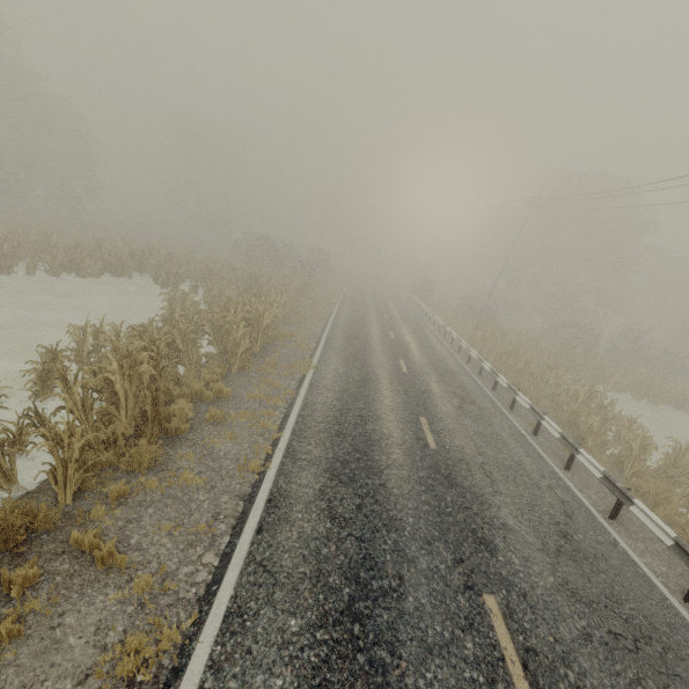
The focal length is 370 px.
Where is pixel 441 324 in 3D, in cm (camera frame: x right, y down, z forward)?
(690, -138, 2652)

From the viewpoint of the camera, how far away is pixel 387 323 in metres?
24.5

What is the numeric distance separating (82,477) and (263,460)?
311 centimetres

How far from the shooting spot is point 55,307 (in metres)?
15.8

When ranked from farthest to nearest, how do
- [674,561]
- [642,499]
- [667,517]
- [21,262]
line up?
[21,262] > [642,499] > [667,517] > [674,561]

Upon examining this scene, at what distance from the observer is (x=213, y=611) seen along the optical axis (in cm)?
435

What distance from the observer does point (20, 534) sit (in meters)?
4.59

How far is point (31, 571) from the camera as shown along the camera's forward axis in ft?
13.8

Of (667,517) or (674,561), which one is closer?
(674,561)

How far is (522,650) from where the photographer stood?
4.69 m

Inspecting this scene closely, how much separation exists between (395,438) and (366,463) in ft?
5.32

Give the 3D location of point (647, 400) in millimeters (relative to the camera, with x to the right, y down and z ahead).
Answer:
(18037, 3331, 22301)

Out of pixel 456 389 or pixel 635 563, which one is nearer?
pixel 635 563

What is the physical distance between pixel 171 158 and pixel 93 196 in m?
17.0

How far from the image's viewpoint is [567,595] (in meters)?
5.76

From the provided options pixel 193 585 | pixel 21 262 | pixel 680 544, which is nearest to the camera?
pixel 193 585

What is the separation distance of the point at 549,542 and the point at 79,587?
749cm

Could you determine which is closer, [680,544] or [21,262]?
[680,544]

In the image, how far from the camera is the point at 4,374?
9.89 meters

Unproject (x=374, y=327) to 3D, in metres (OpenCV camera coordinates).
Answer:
(1.79, -1.03, 22.45)
